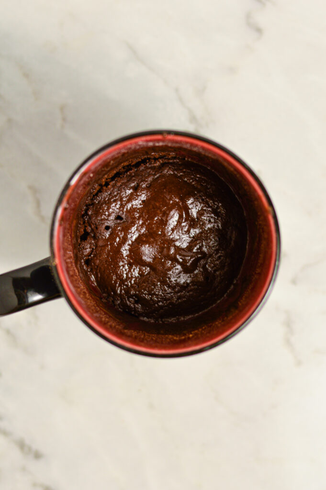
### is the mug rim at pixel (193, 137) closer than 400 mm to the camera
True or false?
true

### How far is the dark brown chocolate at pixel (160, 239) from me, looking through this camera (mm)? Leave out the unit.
234

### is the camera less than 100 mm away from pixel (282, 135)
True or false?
false

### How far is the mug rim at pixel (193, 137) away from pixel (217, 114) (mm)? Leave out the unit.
67

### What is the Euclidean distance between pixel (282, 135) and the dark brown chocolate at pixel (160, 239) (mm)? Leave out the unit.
78

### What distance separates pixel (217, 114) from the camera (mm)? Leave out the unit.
258

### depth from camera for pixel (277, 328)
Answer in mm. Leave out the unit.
261

